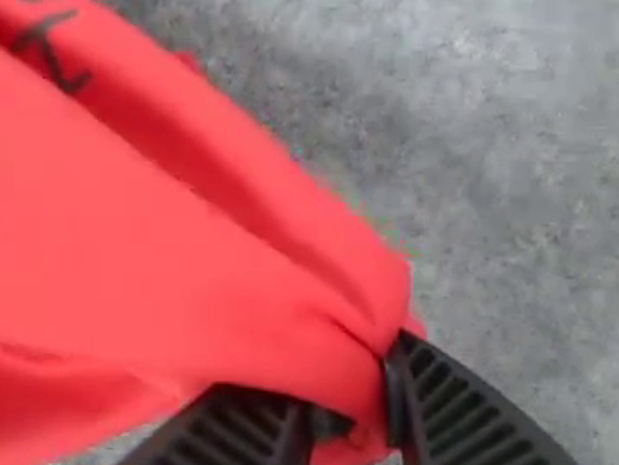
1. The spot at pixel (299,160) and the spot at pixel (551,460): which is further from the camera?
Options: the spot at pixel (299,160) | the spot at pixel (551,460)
the spot at pixel (299,160)
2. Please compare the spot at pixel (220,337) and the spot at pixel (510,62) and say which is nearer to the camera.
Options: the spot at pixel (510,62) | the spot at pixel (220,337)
the spot at pixel (220,337)
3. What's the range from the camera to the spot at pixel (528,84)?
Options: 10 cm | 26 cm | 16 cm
26 cm
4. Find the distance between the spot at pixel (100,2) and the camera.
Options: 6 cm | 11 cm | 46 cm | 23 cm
23 cm
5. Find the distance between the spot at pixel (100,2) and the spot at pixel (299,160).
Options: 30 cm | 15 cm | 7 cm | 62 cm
7 cm
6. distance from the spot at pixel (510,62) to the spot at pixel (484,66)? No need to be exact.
1 cm
